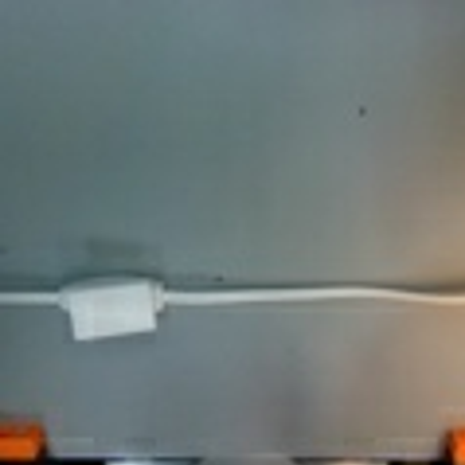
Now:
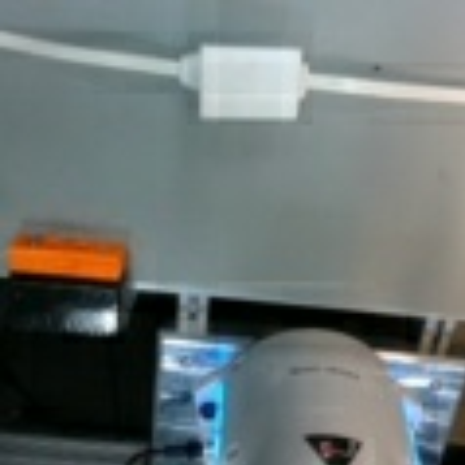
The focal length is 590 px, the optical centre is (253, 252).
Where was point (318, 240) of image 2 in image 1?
[201, 407]
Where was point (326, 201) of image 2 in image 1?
[201, 377]
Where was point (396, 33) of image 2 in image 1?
[230, 253]
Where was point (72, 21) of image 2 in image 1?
out of view
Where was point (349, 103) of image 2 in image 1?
[206, 303]
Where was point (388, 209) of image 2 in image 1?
[254, 379]
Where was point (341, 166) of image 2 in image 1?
[209, 349]
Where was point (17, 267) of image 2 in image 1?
out of view
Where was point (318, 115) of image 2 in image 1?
[182, 314]
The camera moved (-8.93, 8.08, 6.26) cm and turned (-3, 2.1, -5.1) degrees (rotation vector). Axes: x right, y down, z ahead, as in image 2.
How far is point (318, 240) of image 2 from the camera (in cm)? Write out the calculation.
Same point in image 1: (201, 407)
Lens distortion: small
Corrected for the turn = (201, 407) rotated by (3, -2.1, 5.1) degrees = (168, 369)
Disparity in x = 168 - 318 = -150 px
Pixels from centre = 168 - 253 = -85 px
Depth = (focal length * move right - pixels from centre * move ahead) / disparity = (590 * (-8.93) - (-85) * 6.26) / (-150) = (-5268.7 - (-532.1)) / (-150) = -4736.6 / (-150) = 31.6 cm
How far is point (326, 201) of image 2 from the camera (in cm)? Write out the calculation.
Same point in image 1: (201, 377)
Lens distortion: small
Corrected for the turn = (201, 377) rotated by (3, -2.1, 5.1) degrees = (170, 340)
Disparity in x = 170 - 326 = -156 px
Pixels from centre = 170 - 253 = -83 px
Depth = (focal length * move right - pixels from centre * move ahead) / disparity = (590 * (-8.93) - (-83) * 6.26) / (-156) = (-5268.7 - (-519.58)) / (-156) = -4749.12 / (-156) = 30.4 cm
